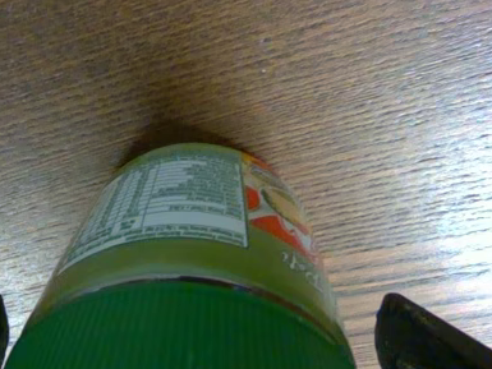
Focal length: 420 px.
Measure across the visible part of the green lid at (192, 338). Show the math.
Physical size ≈ 5.0 cm
Opposite edges: (21, 338), (325, 338)
Size in pixels = 325 - 21 = 304 px
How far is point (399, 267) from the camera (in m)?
0.134
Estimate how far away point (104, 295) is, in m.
0.066
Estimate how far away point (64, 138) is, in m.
0.125
